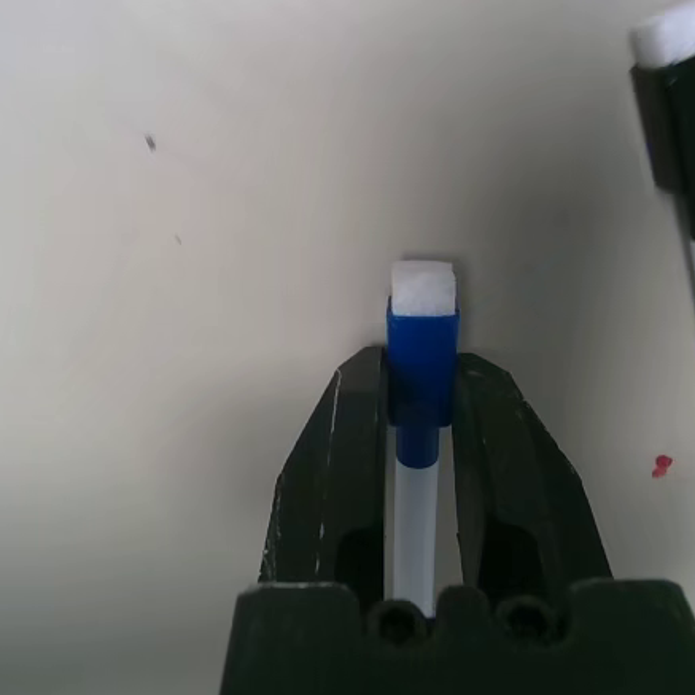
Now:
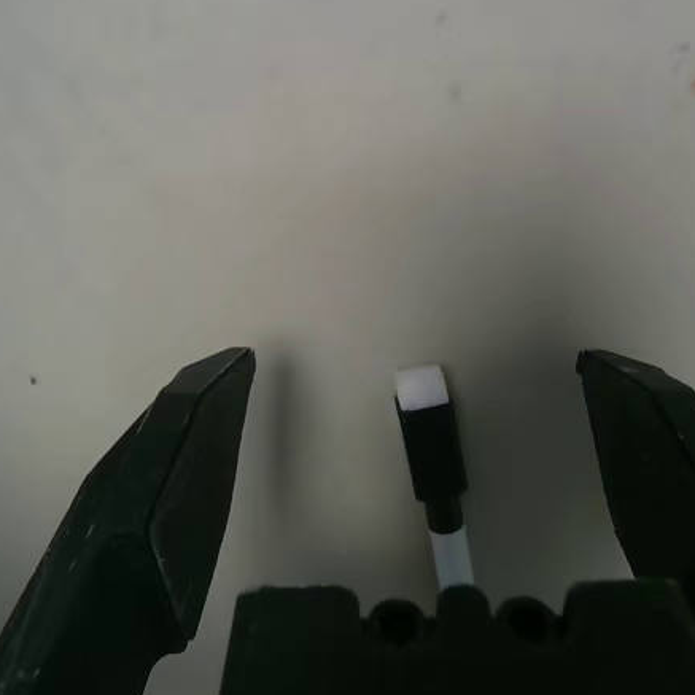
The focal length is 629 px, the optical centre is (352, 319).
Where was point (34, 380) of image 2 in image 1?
[161, 144]
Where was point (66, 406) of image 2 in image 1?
[210, 171]
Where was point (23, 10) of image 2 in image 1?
out of view
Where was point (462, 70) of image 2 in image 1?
out of view
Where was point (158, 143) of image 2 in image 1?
out of view
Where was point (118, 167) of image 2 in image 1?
out of view
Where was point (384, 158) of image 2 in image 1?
out of view
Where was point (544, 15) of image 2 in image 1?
out of view
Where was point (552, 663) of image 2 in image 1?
on the gripper
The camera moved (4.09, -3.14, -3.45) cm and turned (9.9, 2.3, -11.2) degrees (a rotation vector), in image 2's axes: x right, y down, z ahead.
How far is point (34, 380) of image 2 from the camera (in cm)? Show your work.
Match in image 1: (161, 144)
Lens distortion: small
Corrected for the turn = (161, 144) rotated by (-9.9, -2.3, 11.2) degrees = (167, 220)
Disparity in y = 220 − 380 = -160 px
Pixels from centre = 220 − 319 = -99 px
Depth = (focal length × move down − pixels from centre × move ahead) / disparity = (629 × (-3.14) − (-99) × (-3.45)) / (-160) = (-1975.06 − 341.55) / (-160) = -2316.61 / (-160) = 14.5 cm
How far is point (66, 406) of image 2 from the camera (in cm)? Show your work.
Match in image 1: (210, 171)
Lens distortion: small
Corrected for the turn = (210, 171) rotated by (-9.9, -2.3, 11.2) degrees = (208, 254)
Disparity in y = 254 − 406 = -152 px
Pixels from centre = 254 − 319 = -65 px
Depth = (focal length × move down − pixels from centre × move ahead) / disparity = (629 × (-3.14) − (-65) × (-3.45)) / (-152) = (-1975.06 − 224.25) / (-152) = -2199.31 / (-152) = 14.5 cm
